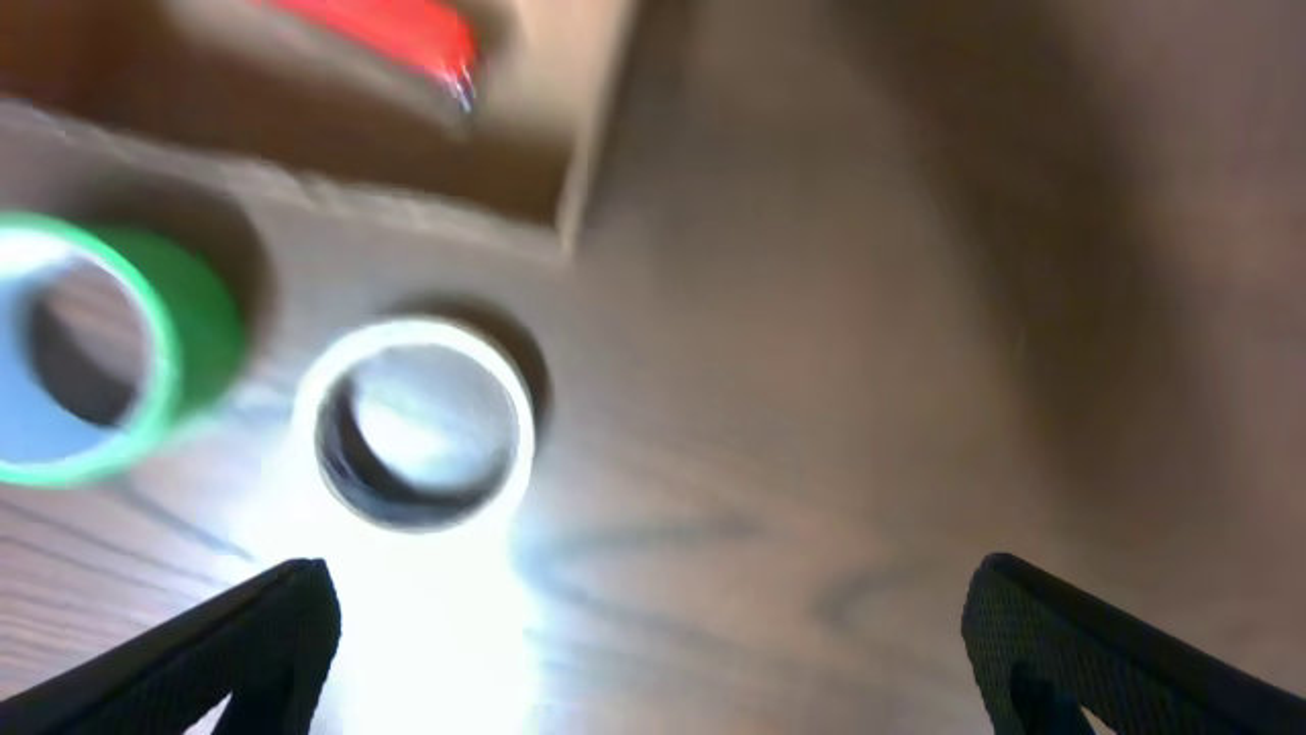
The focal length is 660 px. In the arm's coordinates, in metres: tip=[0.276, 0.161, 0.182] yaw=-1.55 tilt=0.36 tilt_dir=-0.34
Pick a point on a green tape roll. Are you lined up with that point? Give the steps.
Green tape roll: at (62, 450)
Going straight down, the gripper lands at: (588, 404)
Error right in the picture ≈ -0.187 m
Error up in the picture ≈ -0.009 m
Picture right, in the arm's axes = (cos(yaw), sin(yaw)) = (cos(-1.55), sin(-1.55)) = (0.021, -1.000)
Picture up, in the arm's axes = (-sin(yaw), cos(yaw)) = (1.000, 0.021)
Move = error right × picture right + error up × picture up = -0.187 × (0.021, -1.000) + (-0.009) × (1.000, 0.021) = (-0.013, 0.187) m
Target = tip + move = (0.276, 0.161) + (-0.013, 0.187) = (0.263, 0.348) m
Length of the move = √((-0.013)² + 0.187²) = 0.187 m
Lined up (within 0.02 m)? 0.187 ≥ 0.02, so no
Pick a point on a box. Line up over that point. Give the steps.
Box: at (201, 88)
Going straight down, the gripper lands at: (588, 404)
Error right in the picture ≈ -0.149 m
Error up in the picture ≈ 0.124 m
Picture right, in the arm's axes = (cos(yaw), sin(yaw)) = (cos(-1.55), sin(-1.55)) = (0.021, -1.000)
Picture up, in the arm's axes = (-sin(yaw), cos(yaw)) = (1.000, 0.021)
Move = error right × picture right + error up × picture up = -0.149 × (0.021, -1.000) + 0.124 × (1.000, 0.021) = (0.121, 0.152) m
Target = tip + move = (0.276, 0.161) + (0.121, 0.152) = (0.397, 0.313) m
Length of the move = √(0.121² + 0.152²) = 0.194 m
Lined up before the move (within 0.02 m)? 0.194 ≥ 0.02, so no
